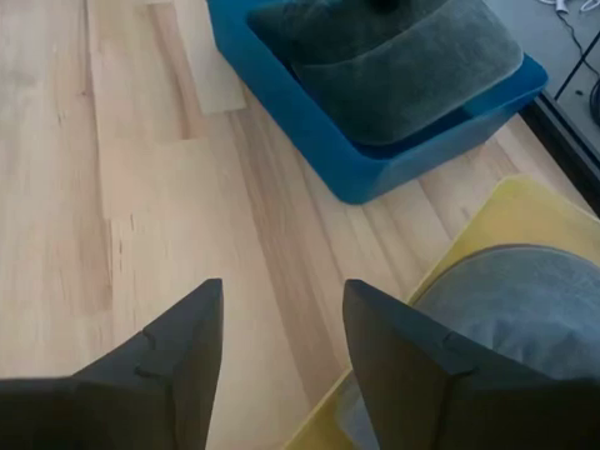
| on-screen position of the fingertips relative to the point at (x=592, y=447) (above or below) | above |
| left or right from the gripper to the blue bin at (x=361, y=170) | right |
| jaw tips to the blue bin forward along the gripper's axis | 7.0 in |
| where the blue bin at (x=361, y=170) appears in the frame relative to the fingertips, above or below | above |
